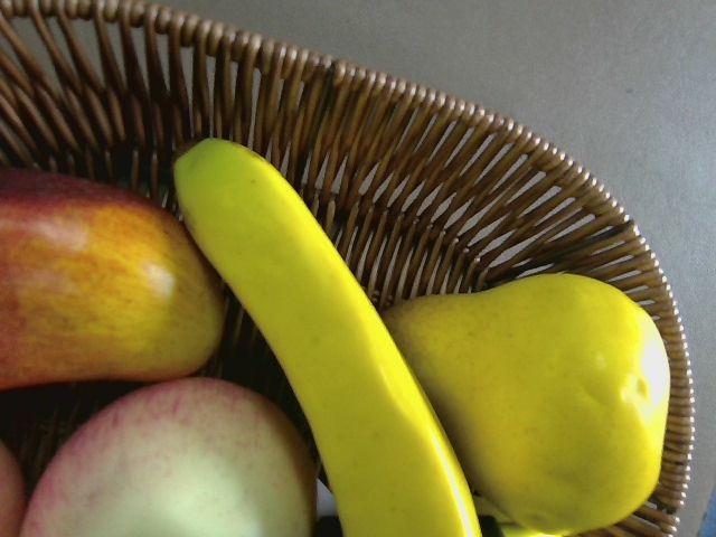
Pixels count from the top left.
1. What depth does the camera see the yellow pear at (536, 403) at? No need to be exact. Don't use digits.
Thirteen centimetres.
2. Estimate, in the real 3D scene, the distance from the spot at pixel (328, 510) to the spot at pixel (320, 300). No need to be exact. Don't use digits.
Six centimetres.
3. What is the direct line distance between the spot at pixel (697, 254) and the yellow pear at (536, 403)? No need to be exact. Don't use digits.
Fourteen centimetres.
